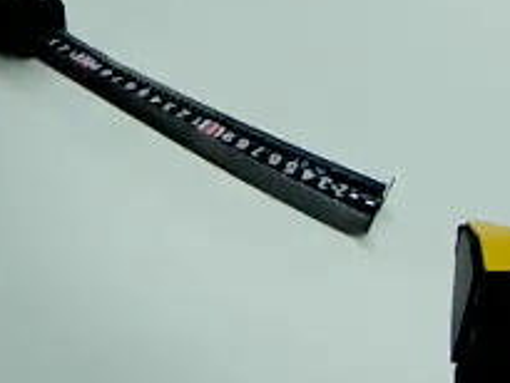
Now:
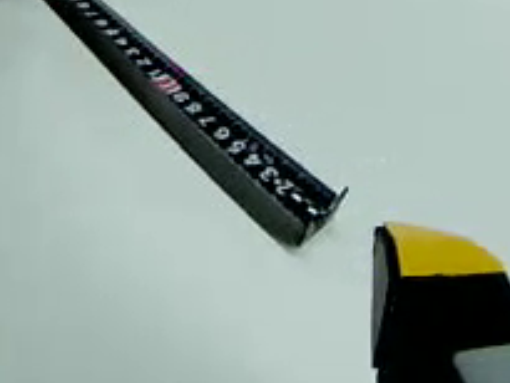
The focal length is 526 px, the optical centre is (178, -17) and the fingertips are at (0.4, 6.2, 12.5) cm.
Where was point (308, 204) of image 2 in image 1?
[365, 198]
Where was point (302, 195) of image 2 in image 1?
[358, 192]
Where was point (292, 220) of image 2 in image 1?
[357, 215]
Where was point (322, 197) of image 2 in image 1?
[374, 190]
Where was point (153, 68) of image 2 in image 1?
[193, 117]
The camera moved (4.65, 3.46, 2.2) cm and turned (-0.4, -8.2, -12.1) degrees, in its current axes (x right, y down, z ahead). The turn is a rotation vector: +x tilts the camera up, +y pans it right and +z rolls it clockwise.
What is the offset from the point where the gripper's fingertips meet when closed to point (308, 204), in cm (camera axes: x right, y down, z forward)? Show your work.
Same point in image 1: (365, 198)
Lens distortion: too large to triangulate
Estimated depth ≈ 20.1 cm
Right of the camera ≈ 5.4 cm
Down from the camera ≈ 9.2 cm
Offset = (right, down, depth) - fingertips = (5.4, 9.2, 20.1) - (0.4, 6.2, 12.5) = (5.0, 3.0, 7.6) cm
Between the fingers? no
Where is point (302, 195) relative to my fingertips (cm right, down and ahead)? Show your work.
Same point in image 1: (358, 192)
Lens distortion: significant, but it mostly cancels in the depth
With the camera's turn undone = (358, 192) rotated by (0.4, 8.2, 12.1) degrees = (394, 242)
Disparity in x = 394 - 302 = 92 px
Pixels from centre = 394 - 178 = 216 px
Depth = (focal length × move right - pixels from centre × move ahead) / disparity = (526 × 4.65 - 216 × 2.2) / 92 = (2445.9 - 475.2) / 92 = 1970.7 / 92 = 21.4 cm
Right of the camera ≈ 5.5 cm
Down from the camera ≈ 9.4 cm
Offset = (right, down, depth) - fingertips = (5.5, 9.4, 21.4) - (0.4, 6.2, 12.5) = (5.1, 3.2, 8.9) cm
Between the fingers? no
